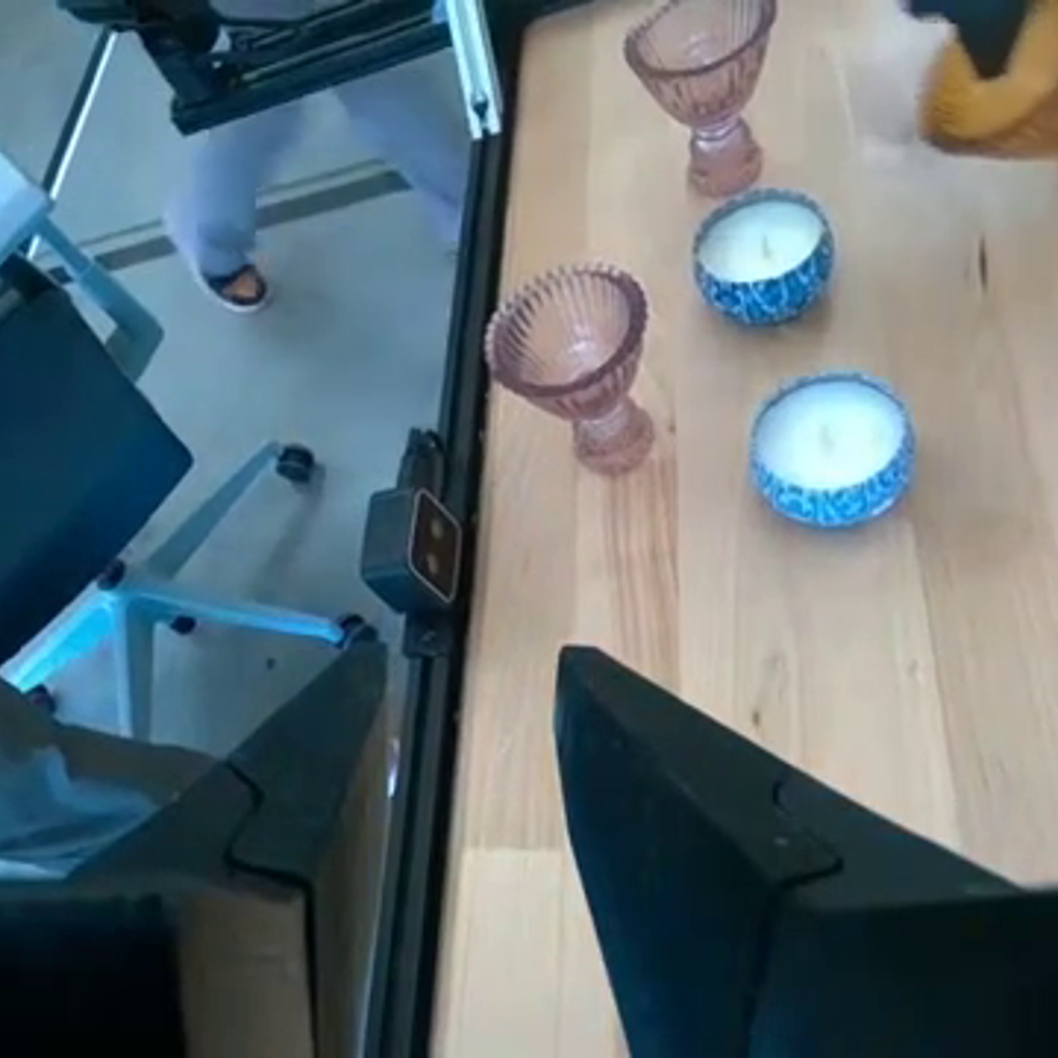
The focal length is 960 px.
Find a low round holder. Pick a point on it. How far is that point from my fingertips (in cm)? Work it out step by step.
Where the fingertips would meet: at (485, 688), depth ≈ 10.9 cm
Low round holder: at (759, 298), depth ≈ 43.6 cm
Ahead = object depth − fingertip depth = 43.6 − 10.9 = 32.7 cm
Right of the fingertips ≈ 15.8 cm
Down from the fingertips ≈ -12.3 cm
Straight-line distance = √(ahead² + right² + down²) = √(32.7² + 15.8² + (-12.3)²) = 38.3 cm
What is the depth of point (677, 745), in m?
0.080
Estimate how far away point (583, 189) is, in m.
0.557
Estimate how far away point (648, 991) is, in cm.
8.1
